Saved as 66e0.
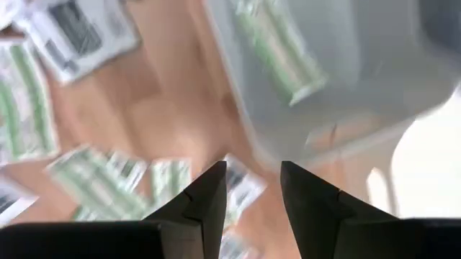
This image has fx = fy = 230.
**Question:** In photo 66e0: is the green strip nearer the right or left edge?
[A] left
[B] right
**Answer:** A

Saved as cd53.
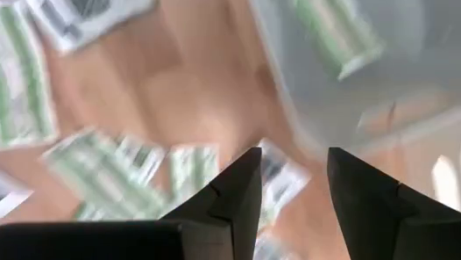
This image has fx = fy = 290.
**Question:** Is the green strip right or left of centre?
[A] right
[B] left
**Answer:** B

